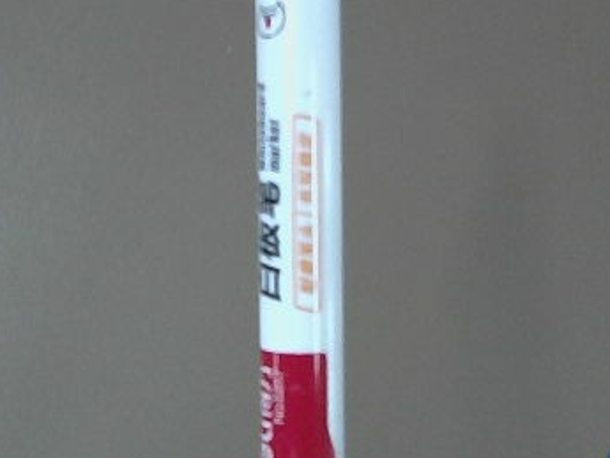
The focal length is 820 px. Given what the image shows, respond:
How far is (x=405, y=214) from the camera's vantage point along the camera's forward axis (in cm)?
32.4

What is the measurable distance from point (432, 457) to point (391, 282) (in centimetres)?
8.4

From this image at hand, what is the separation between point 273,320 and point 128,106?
0.211 metres

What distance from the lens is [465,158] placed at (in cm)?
31.3

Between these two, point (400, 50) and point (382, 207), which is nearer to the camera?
point (400, 50)

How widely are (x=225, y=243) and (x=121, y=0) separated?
0.345ft

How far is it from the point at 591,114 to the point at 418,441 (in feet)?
0.510

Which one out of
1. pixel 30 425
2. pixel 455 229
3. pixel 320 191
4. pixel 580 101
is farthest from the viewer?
pixel 30 425

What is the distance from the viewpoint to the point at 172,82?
31.7cm

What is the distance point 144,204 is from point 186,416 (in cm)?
10.3

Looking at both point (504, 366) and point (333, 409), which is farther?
point (504, 366)

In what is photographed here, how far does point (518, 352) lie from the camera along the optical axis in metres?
0.339

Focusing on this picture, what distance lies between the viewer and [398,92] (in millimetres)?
307

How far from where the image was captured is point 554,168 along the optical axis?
31.0 centimetres

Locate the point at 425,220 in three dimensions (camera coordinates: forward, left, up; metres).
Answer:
(0.324, -0.047, 0.004)

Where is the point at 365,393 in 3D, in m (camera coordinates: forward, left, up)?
(0.356, -0.025, -0.070)

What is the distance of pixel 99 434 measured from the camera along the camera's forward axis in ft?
1.262

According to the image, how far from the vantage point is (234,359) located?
359mm

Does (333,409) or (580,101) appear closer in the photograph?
(333,409)

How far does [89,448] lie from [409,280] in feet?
0.577

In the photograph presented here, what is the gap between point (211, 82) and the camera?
31.5 cm

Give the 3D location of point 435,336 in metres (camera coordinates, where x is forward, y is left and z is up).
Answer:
(0.342, -0.053, -0.044)

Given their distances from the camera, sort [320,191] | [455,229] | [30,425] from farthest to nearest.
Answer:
[30,425], [455,229], [320,191]
